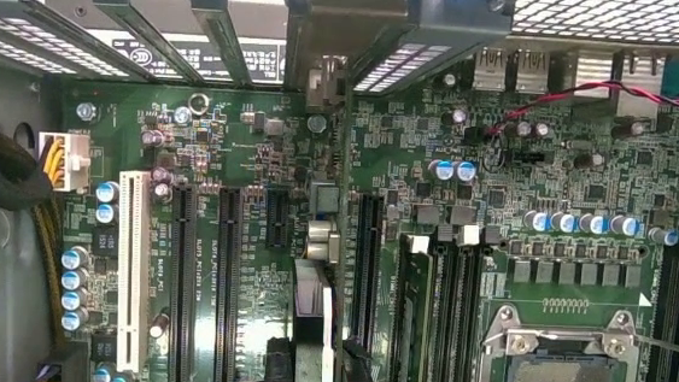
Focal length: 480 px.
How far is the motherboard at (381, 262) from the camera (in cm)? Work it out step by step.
True size ≈ 27.3 cm
Opposite edges: (64, 244), (660, 279)
Apparent size = √((660 - 64)² + (279 - 244)²) = 597 px
Depth = focal length · true size / apparent size = 480 · 27.3 / 597 = 21.9 cm
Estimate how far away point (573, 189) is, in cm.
21.4
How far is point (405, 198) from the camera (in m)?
0.212
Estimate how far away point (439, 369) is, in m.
0.219
